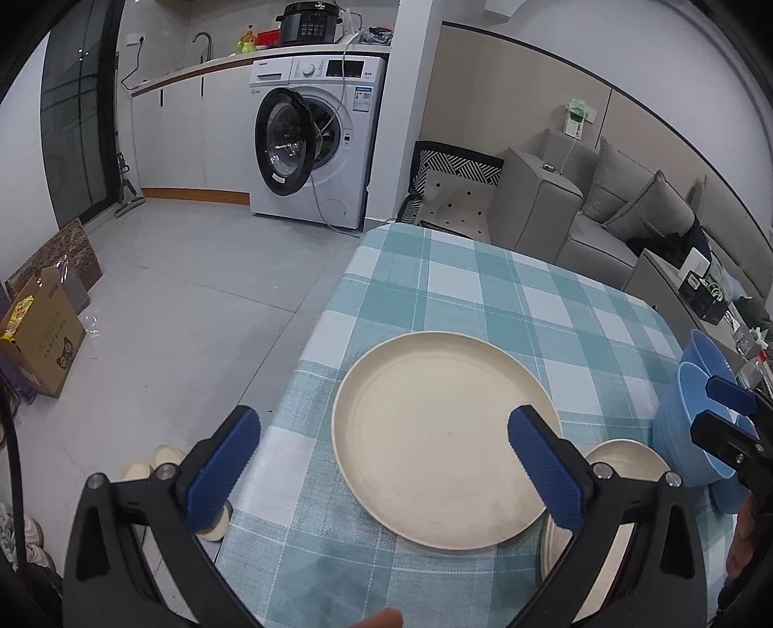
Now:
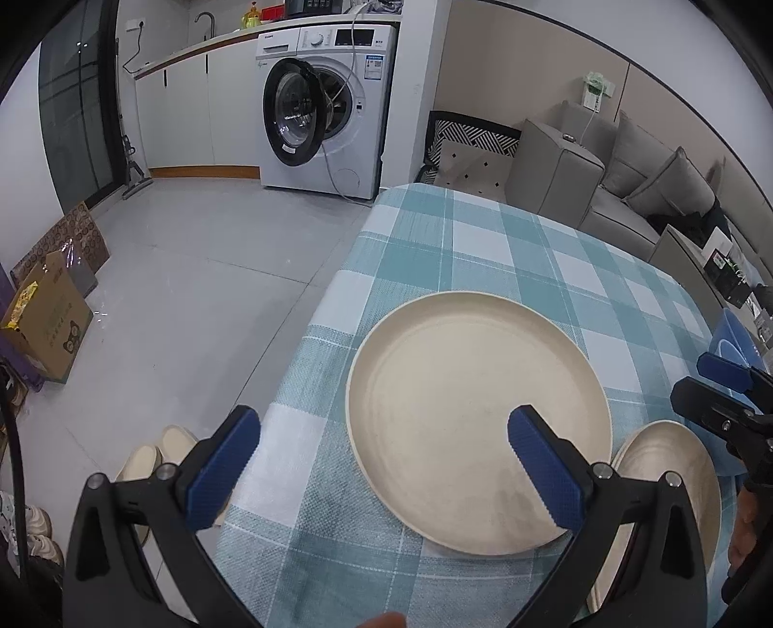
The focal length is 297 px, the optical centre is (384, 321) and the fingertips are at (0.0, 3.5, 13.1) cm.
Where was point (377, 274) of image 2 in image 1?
[358, 314]
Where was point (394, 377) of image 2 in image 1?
[372, 405]
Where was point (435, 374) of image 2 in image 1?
[408, 403]
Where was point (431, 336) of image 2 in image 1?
[404, 370]
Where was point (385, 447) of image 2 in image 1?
[365, 462]
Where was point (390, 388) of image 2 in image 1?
[370, 414]
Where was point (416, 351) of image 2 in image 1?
[391, 383]
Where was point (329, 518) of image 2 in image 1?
[319, 519]
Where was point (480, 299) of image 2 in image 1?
[449, 338]
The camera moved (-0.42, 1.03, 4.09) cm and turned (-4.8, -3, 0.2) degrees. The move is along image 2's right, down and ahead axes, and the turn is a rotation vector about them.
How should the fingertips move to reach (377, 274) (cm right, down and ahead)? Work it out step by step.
In image 1: (358, 314)
Lens distortion: small
Corrected for the turn = (358, 314) rotated by (4.8, 3, -0.2) degrees = (373, 289)
Disparity in y = 289 - 274 = 15 px
Pixels from centre = 289 - 321 = -32 px
Depth = (focal length * move down - pixels from centre * move ahead) / disparity = (297 * 1.03 - (-32) * 4.09) / 15 = (305.91 - (-130.88)) / 15 = 436.79 / 15 = 29.1 cm
Right of the camera = (x - centre x) * depth / focal length = (377 - 384) * 29.1 / 297 = -0.7 cm
Down from the camera = (y - centre y) * depth / focal length = (274 - 321) * 29.1 / 297 = -4.6 cm
From the fingertips = (right, down, depth) - fingertips = (-0.7, -4.6, 29.1) - (0.0, 3.5, 13.1) = (-0.7, -8.1, 16.0) cm
Between the fingers? no
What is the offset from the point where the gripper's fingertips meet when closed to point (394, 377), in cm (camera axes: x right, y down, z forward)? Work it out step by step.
In image 1: (372, 405)
Lens distortion: small
Corrected for the turn = (372, 405) rotated by (4.8, 3, -0.2) degrees = (388, 379)
Disparity in x = 388 - 394 = -6 px, too small to triangulate
Depth by eye ≈ 20.1 cm
Right of the camera = (x - centre x) * depth / focal length = (394 - 384) * 20.1 / 297 = 0.7 cm
Down from the camera = (y - centre y) * depth / focal length = (377 - 321) * 20.1 / 297 = 3.8 cm
From the fingertips = (right, down, depth) - fingertips = (0.7, 3.8, 20.1) - (0.0, 3.5, 13.1) = (0.7, 0.3, 7.0) cm
Between the fingers? no
